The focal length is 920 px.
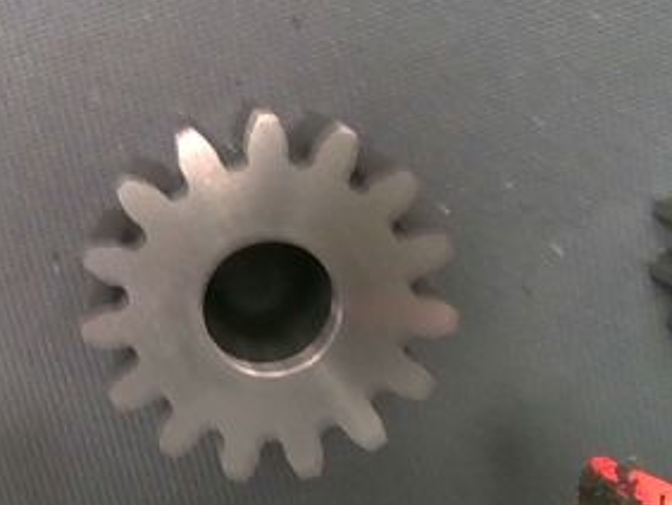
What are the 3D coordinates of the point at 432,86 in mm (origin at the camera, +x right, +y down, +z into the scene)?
(12, -22, 125)

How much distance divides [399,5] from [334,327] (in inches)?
1.75

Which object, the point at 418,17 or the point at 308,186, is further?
the point at 418,17

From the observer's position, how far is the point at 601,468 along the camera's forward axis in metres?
0.100

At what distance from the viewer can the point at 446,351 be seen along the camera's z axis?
5.26 inches

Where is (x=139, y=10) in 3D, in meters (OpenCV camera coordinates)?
(-0.025, -0.031, 0.116)

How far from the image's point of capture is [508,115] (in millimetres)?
128

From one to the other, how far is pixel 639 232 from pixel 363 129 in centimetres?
4.1

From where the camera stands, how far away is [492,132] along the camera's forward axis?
0.128 meters

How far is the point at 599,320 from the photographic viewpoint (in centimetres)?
13.6

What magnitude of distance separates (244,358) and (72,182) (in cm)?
3.5

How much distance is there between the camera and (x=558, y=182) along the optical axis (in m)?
0.131

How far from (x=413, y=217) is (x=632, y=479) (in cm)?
4.7

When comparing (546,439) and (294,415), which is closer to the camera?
(294,415)

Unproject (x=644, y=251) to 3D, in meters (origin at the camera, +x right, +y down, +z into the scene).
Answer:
(0.042, 0.000, 0.135)

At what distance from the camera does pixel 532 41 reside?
127mm

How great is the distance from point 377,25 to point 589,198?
3.8 centimetres

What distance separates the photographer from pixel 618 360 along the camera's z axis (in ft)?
0.453

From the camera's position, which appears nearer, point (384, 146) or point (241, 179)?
point (241, 179)

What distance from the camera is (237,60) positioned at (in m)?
0.120
